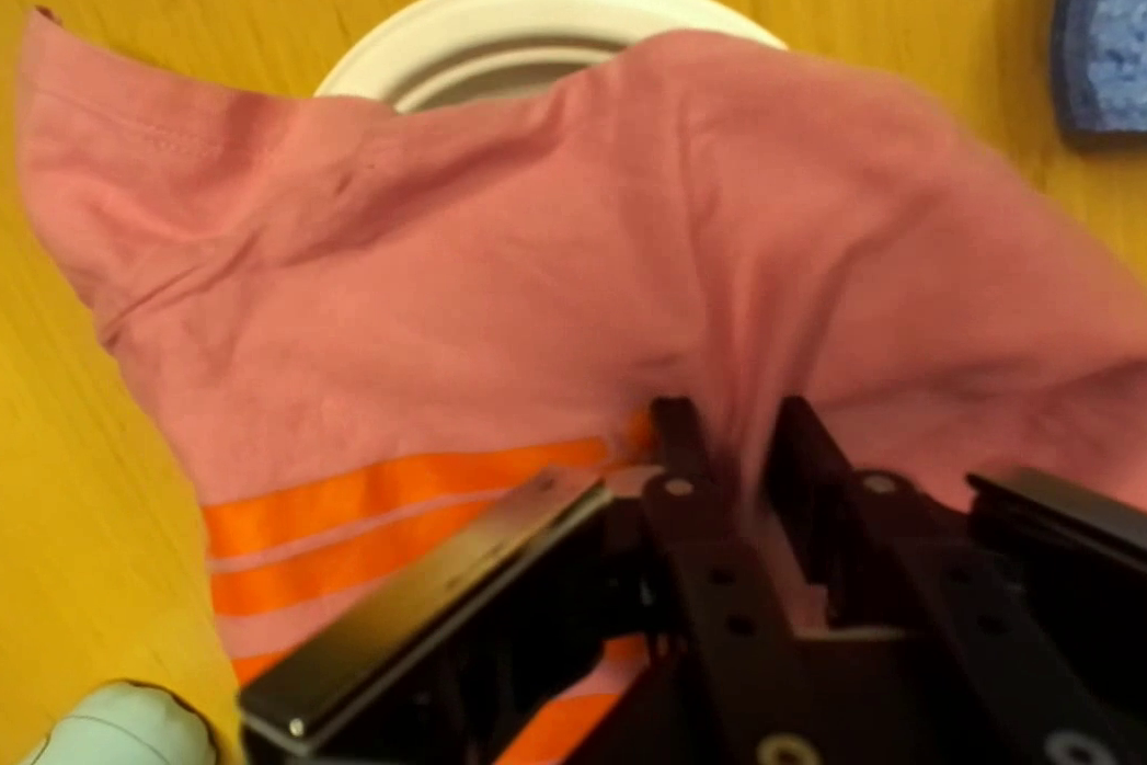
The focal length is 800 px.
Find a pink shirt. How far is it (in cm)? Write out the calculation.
Pixel: (468, 305)
Opposite edges: (108, 349), (1102, 246)
Apparent size = sqrt((1102 - 108)**2 + (349 - 246)**2) = 999 px
Physical size ~ 22.5 cm
Depth = focal length * physical size / apparent size = 800 * 22.5 / 999 = 18.0 cm
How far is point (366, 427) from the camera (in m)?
0.191
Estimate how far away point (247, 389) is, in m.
0.196
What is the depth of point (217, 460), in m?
0.196
